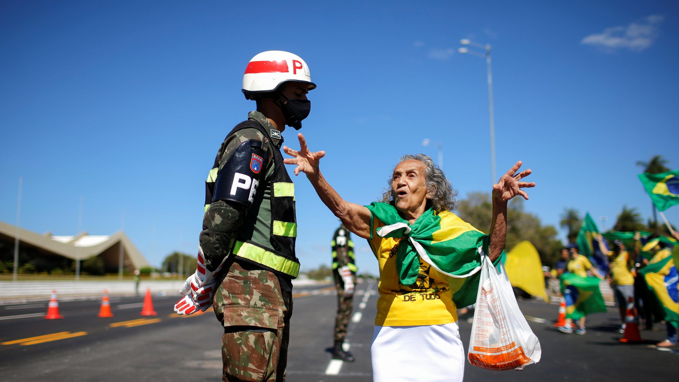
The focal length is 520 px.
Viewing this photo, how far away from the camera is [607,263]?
46.4 ft

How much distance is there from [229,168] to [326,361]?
5.80m

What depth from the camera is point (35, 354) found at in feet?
25.4

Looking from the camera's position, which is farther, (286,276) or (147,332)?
(147,332)

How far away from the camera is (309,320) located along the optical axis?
1486 cm

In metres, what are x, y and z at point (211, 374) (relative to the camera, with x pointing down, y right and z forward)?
(2.37, -1.65, 6.70)

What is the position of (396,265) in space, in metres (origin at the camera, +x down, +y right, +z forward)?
(0.51, 0.39, 3.52)

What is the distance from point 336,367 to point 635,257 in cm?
832

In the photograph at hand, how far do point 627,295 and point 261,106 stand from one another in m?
11.4

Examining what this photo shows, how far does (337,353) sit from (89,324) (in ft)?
23.7

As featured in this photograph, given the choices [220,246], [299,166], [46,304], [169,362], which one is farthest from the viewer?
[46,304]

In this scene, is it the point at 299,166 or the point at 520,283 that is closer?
the point at 299,166

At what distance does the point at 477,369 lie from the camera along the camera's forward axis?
7625 millimetres

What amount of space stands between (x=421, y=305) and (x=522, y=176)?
110cm

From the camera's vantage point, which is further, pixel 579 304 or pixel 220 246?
pixel 579 304

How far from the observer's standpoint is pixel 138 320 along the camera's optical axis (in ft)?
45.2

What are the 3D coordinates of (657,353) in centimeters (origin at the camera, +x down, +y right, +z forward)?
(290, 567, 921)

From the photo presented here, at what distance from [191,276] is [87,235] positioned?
3382 inches

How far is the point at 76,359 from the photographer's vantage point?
293 inches

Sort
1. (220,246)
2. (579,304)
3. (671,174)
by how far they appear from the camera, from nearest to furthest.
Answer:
(220,246), (671,174), (579,304)

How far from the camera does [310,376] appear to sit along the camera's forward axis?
6.64 metres

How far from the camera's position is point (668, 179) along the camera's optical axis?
9984 mm

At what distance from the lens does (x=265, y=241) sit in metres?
2.88
